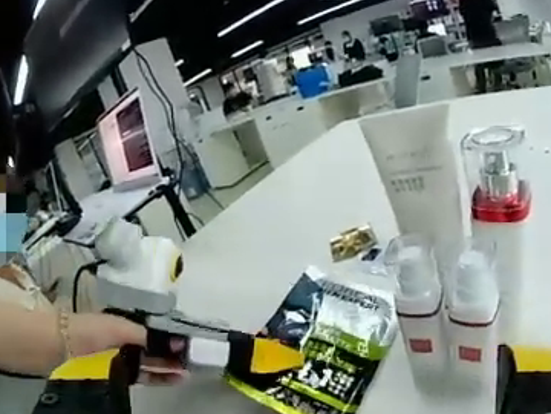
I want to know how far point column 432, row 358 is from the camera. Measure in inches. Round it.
7 in.
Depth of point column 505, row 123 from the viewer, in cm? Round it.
60 cm.
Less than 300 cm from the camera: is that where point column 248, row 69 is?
No.
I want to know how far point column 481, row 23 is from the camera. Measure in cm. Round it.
305 cm.
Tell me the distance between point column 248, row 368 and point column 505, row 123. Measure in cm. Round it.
74 cm.
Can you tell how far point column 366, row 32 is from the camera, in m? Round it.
4.97 m.
